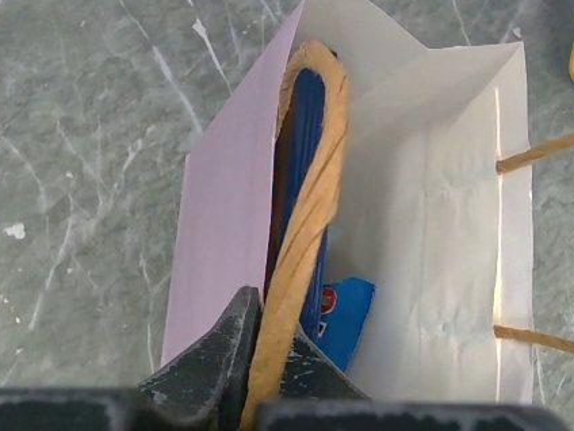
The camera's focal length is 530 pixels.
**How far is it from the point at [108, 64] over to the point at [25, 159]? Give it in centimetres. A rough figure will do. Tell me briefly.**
The vector from the point at [108, 64] to the point at [25, 159] has a length of 10cm.

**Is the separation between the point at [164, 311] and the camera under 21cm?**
nope

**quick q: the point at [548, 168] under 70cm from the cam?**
yep

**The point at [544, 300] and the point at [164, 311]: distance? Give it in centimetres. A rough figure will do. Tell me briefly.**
distance from the point at [544, 300] to the point at [164, 311] is roughly 29cm

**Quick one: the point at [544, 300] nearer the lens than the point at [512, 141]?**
nope

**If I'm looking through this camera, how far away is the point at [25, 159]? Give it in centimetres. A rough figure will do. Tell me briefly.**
The depth of the point at [25, 159] is 38cm.

